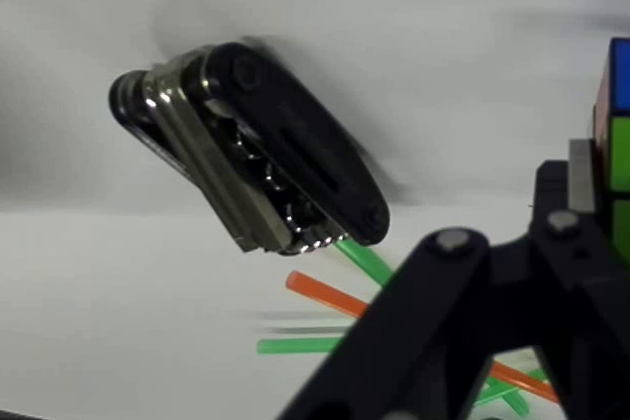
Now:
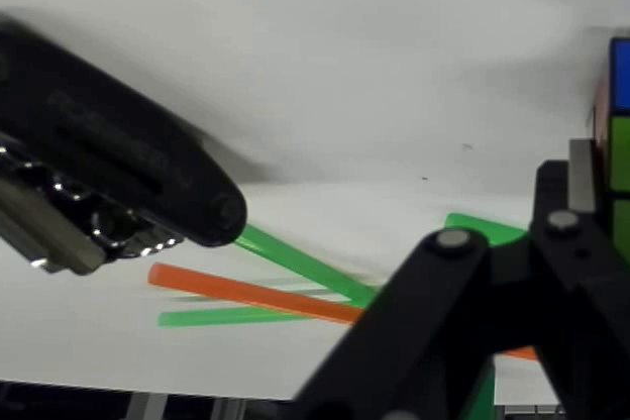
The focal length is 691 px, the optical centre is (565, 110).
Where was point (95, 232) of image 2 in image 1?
[288, 218]
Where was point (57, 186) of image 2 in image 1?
[268, 177]
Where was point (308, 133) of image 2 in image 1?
[447, 156]
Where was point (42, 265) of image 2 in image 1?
[242, 242]
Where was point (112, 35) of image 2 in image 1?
[328, 62]
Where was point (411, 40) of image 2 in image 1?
[551, 75]
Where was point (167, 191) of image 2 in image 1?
[341, 191]
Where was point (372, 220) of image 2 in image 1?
hidden
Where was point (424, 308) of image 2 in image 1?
on the gripper
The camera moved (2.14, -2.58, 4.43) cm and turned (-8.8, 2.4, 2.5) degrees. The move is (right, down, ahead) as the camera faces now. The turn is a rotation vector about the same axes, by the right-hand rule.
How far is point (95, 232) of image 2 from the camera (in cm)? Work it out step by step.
Match in image 1: (288, 218)
Lens distortion: small
Without the rotation = (288, 218) rotated by (8.8, -2.4, -2.5) degrees = (261, 125)
Shift in x = 261 − 95 = 166 px
Pixels from centre = 261 − 565 = -304 px
Depth = (focal length × move right − pixels from centre × move ahead) / shift = (691 × 2.14 − (-304) × 4.43) / 166 = (1478.74 − (-1346.72)) / 166 = 2825.46 / 166 = 17.0 cm
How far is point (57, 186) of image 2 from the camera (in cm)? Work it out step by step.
Match in image 1: (268, 177)
Lens distortion: small
Without the rotation = (268, 177) rotated by (8.8, -2.4, -2.5) degrees = (235, 85)
Shift in x = 235 − 57 = 178 px
Pixels from centre = 235 − 565 = -330 px
Depth = (focal length × move right − pixels from centre × move ahead) / shift = (691 × 2.14 − (-330) × 4.43) / 178 = (1478.74 − (-1461.9)) / 178 = 2940.64 / 178 = 16.5 cm
